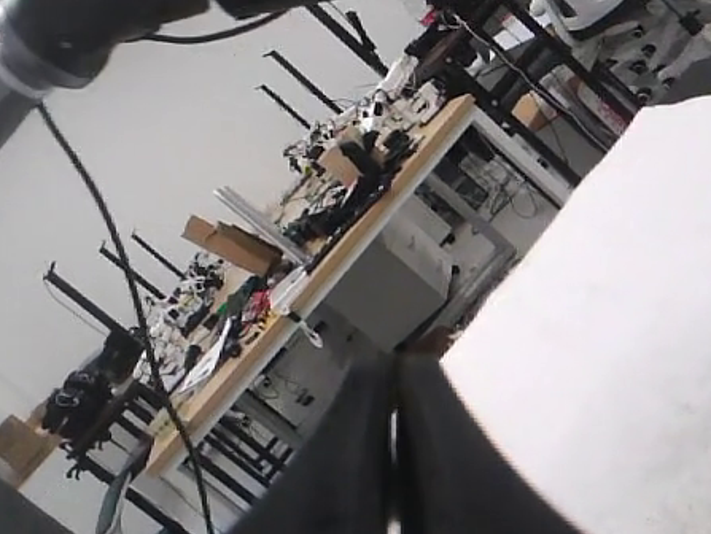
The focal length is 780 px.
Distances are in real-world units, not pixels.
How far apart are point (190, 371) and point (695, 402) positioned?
2.115m

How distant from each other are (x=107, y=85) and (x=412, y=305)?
9.156ft

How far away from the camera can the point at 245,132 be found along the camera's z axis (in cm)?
511.5

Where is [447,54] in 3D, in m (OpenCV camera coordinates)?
(0.253, -0.583, 2.093)

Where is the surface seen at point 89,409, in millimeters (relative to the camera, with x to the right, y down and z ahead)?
(-910, 483, 2793)

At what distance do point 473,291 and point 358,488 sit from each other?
3113 mm

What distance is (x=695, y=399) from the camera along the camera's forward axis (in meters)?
0.482

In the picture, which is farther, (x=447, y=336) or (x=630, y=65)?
(x=630, y=65)

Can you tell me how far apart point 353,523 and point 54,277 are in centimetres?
308.4

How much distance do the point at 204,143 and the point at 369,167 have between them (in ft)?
10.716

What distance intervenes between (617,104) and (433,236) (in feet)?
5.204

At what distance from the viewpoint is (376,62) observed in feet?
7.430

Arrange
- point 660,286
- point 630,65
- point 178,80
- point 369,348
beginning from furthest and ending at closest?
point 178,80
point 369,348
point 630,65
point 660,286

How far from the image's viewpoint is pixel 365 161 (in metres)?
2.080

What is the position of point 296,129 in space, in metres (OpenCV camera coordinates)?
(-0.392, -0.914, 5.138)

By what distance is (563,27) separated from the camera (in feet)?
8.382

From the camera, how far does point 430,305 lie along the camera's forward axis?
10.953ft

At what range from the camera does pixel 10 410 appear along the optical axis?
204.07 inches

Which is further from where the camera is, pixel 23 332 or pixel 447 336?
pixel 23 332

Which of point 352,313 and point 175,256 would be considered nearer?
point 352,313

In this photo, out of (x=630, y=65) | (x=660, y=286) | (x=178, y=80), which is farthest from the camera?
(x=178, y=80)

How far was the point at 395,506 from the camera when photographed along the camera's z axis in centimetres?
11.0

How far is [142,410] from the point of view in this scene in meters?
2.680
